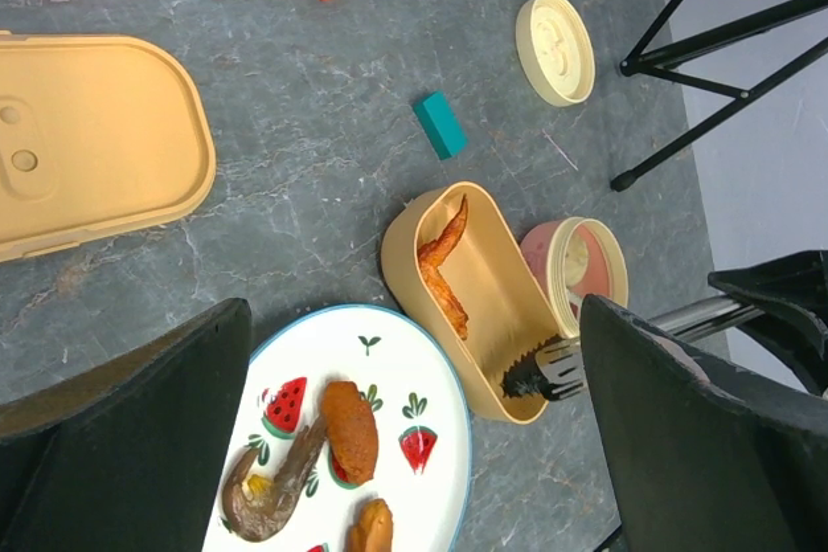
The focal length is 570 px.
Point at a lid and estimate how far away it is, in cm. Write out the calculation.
Pixel: (9, 155)
Opposite edges: (25, 37), (34, 253)
Span in pixels = √((34 − 25)² + (253 − 37)²) = 216 px
Actual span ≈ 10.1 cm
Depth = focal length × actual span ÷ span in pixels = 570 × 10.1 ÷ 216 = 26.7 cm
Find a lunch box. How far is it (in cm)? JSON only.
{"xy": [501, 309], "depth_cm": 48.8}
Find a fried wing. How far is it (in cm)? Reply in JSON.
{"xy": [430, 262], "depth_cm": 41.4}
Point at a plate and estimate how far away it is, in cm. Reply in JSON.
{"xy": [453, 380], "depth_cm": 41.6}
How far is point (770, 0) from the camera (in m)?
0.80
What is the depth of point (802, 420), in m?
0.07
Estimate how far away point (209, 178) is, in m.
0.32
